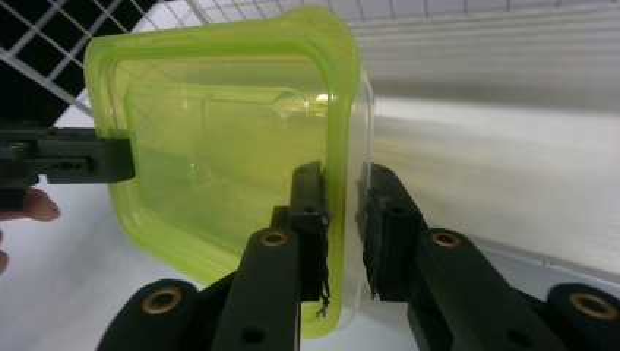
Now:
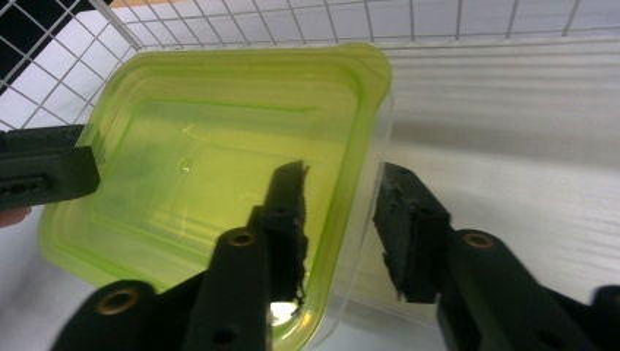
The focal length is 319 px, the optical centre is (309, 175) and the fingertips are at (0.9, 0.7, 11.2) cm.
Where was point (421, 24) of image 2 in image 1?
[434, 2]
